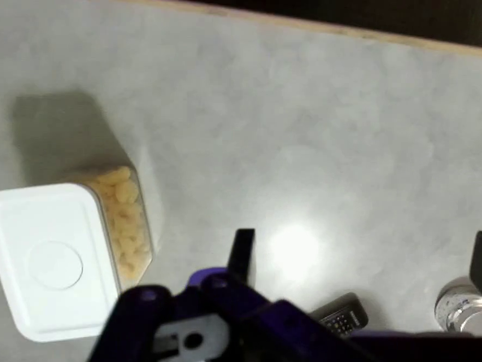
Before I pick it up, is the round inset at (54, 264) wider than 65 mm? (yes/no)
no

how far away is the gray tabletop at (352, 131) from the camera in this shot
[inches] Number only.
21.0

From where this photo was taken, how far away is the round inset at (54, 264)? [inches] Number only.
15.2

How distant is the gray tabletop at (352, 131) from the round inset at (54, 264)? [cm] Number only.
37.6

